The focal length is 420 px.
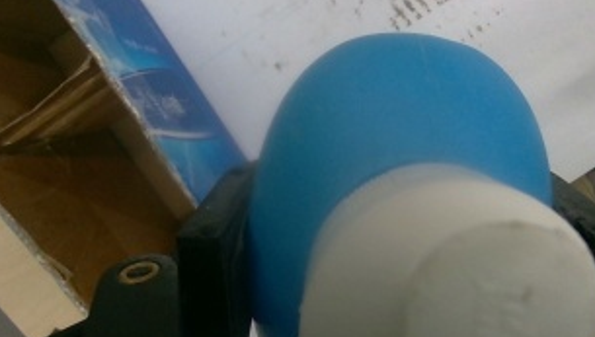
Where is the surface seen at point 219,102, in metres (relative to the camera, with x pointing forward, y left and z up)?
(0.413, 0.073, 0.063)

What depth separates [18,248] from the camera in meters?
0.472

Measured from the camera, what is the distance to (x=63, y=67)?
41.4 cm

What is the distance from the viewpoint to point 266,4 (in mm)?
395

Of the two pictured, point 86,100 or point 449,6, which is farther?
point 449,6

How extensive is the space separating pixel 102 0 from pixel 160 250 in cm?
20.2

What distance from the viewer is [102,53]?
10.00 inches

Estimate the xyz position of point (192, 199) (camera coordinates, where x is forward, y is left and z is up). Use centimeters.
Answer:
(25.9, 6.1, -1.8)

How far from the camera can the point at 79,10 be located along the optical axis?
0.851ft

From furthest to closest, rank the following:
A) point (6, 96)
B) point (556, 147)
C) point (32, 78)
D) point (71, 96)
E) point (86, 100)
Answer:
point (556, 147) > point (32, 78) > point (6, 96) > point (86, 100) > point (71, 96)

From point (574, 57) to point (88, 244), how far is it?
452 mm

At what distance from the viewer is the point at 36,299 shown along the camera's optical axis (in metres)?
0.482

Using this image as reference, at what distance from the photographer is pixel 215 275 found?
76 millimetres

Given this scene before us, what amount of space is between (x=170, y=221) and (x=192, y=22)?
7.41 inches

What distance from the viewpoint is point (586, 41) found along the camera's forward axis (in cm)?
38.2

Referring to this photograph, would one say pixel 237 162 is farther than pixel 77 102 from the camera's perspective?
Yes

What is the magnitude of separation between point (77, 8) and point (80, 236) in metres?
0.150
